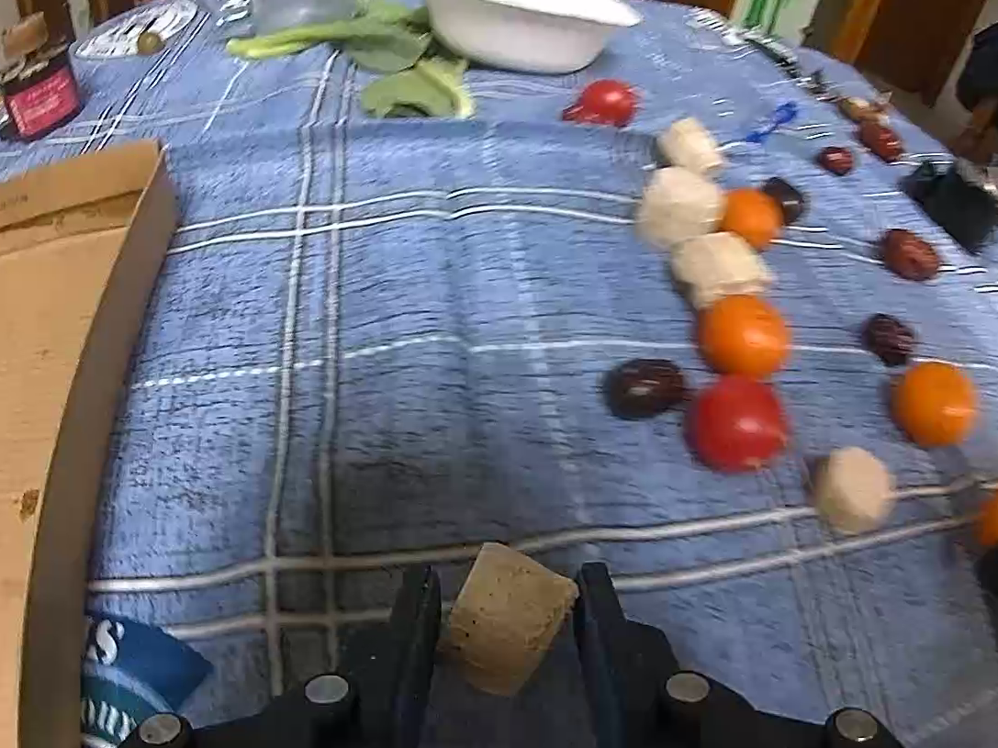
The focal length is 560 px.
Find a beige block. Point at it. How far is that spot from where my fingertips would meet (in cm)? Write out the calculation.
Where the fingertips would meet: pixel (506, 578), depth ≈ 13.1 cm
Beige block: pixel (507, 616), depth ≈ 10.1 cm
Ahead = object depth - fingertip depth = 10.1 - 13.1 = -3.0 cm
Right of the fingertips ≈ 0.0 cm
Down from the fingertips ≈ -0.1 cm
Total distance = √(ahead² + right² + down²) = √((-3.0)² + 0.0² + (-0.1)²) = 3.0 cm
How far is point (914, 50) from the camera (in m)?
2.81
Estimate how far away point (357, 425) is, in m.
0.16
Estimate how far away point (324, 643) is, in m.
0.13
